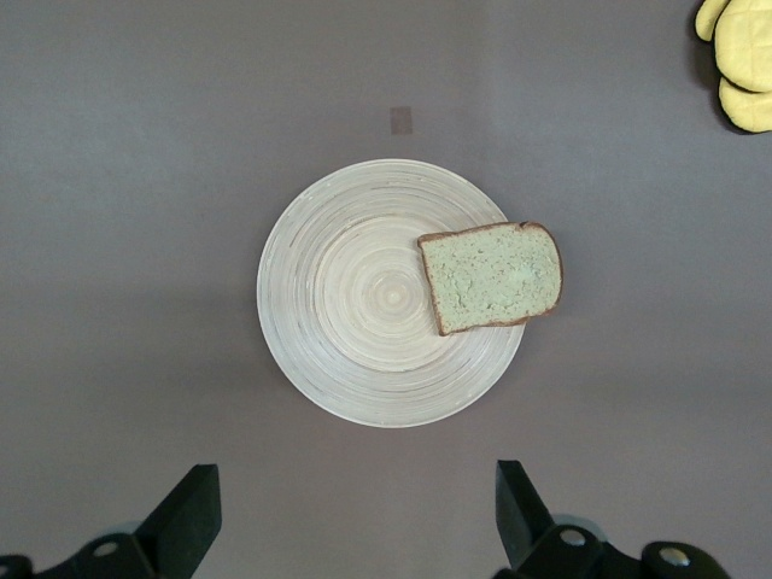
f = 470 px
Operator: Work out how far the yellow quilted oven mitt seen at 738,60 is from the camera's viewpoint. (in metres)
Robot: It's 0.477 m away.
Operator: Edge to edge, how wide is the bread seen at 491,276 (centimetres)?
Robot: My estimate is 14.0 cm.
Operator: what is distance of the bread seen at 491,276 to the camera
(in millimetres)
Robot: I'd say 498 mm.
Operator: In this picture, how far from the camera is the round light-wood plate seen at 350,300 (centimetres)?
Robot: About 54.5 cm.
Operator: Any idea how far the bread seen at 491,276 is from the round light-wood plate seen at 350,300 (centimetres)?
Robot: Around 16.3 cm.
